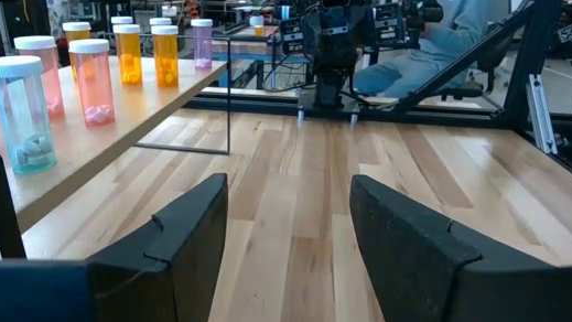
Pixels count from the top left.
Quick one: in the hand's frame, is the white cap at (22,65) up or down from the tool line, and how far?
[1] up: 2.2 cm
[2] down: 2.2 cm
Answer: [1]
What's the along-axis gap between the gripper tips and the pink bottle at (88,50)?
[1] 16.2 cm
[2] 27.7 cm
[3] 47.5 cm
[4] 81.3 cm
Answer: [1]
How far is the pink bottle at (88,50) displaced vertically from the end effector's aim, in the end effector frame?
[1] up: 2.2 cm
[2] down: 2.2 cm
Answer: [1]
Side offset from my fingertips to the white cap at (22,65)?
[1] left: 14.2 cm
[2] right: 14.2 cm
Answer: [1]
Along the approach vector, what's the offset from the TCP to the white cap at (22,65)?
[1] 9.6 cm
[2] 5.6 cm
Answer: [1]
